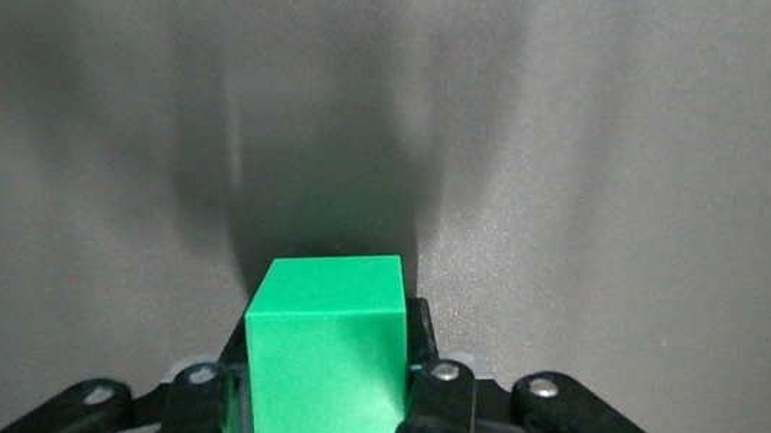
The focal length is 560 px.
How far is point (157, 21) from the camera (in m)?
0.143
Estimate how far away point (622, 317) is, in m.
0.173
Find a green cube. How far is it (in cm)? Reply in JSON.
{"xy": [327, 317], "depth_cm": 12.0}
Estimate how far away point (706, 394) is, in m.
0.183
